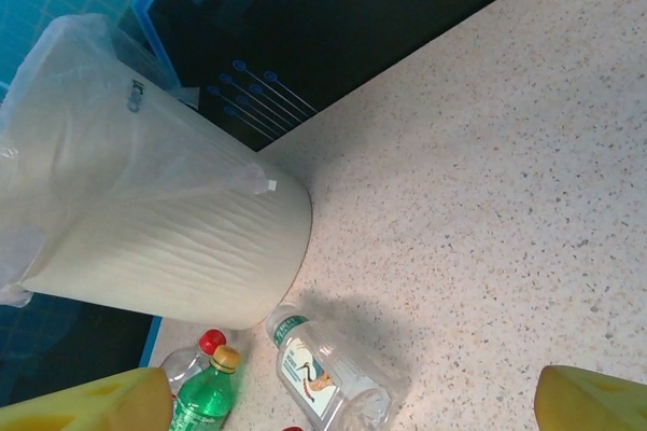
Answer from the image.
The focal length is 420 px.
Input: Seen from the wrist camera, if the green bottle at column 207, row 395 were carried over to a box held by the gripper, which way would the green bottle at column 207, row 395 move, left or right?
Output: right
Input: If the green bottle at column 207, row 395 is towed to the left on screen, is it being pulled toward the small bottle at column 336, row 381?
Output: no
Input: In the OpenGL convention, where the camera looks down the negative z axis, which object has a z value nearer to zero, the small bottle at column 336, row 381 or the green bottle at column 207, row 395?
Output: the small bottle
